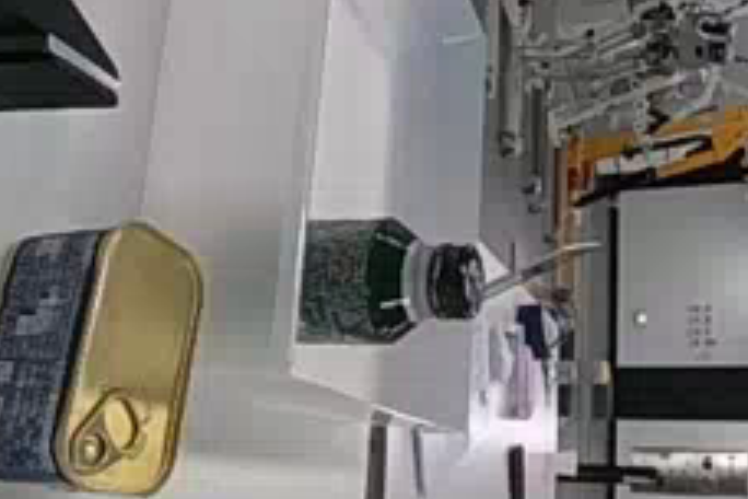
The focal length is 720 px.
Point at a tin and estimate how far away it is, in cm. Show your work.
Location: (132, 362)
Opposite edges: (63, 484), (105, 232)
Apparent size = √((105 − 63)² + (484 − 232)²) = 255 px
Real size ≈ 9.1 cm
Distance = focal length × real size ÷ apparent size = 720 × 9.1 ÷ 255 = 25.7 cm
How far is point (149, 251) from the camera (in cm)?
27.4
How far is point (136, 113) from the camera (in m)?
0.331
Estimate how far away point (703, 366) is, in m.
7.384
